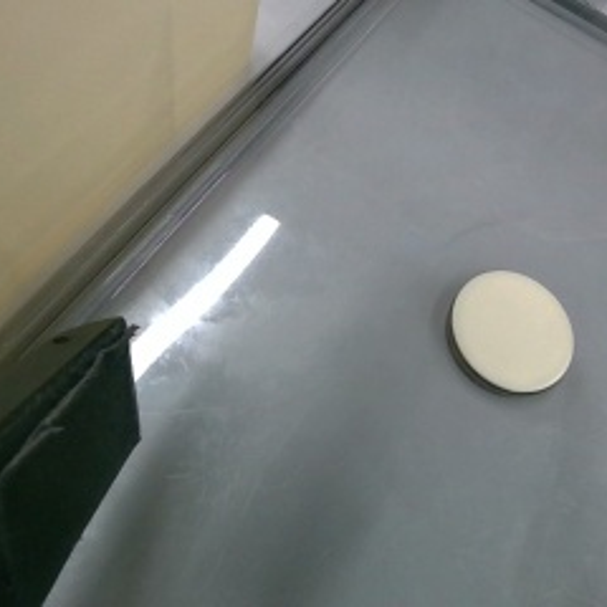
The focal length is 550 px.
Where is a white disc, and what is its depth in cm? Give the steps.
Pixel: (509, 324)
Edges: (457, 303), (570, 360)
Size in the image = sqrt((570 - 457)**2 + (360 - 303)**2) = 127 px
True size ~ 3.4 cm
Depth = focal length * true size / size in the image = 550 * 3.4 / 127 = 14.7 cm
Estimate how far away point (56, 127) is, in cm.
10.5
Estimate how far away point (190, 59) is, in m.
0.137
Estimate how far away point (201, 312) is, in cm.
13.8
